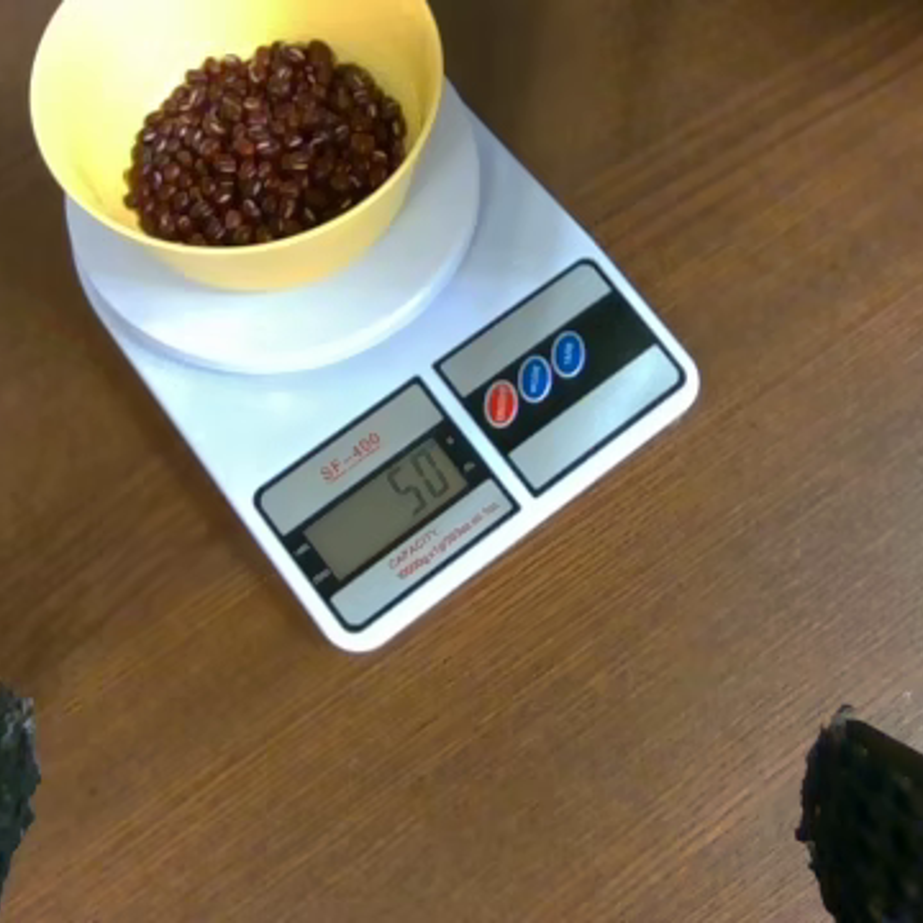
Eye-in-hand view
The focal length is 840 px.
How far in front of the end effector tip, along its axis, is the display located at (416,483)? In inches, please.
6.7 in
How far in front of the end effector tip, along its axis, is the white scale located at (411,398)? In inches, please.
7.4 in
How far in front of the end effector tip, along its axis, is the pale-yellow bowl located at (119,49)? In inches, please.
8.9 in
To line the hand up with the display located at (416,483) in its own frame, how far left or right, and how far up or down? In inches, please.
0.2 in to the left; 2.1 in down
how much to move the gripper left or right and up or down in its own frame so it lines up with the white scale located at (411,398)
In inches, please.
0.3 in to the left; 1.2 in down
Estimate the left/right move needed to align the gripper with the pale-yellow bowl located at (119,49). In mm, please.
101 mm to the left
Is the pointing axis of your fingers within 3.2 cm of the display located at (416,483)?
No
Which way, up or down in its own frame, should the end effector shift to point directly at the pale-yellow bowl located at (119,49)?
Up
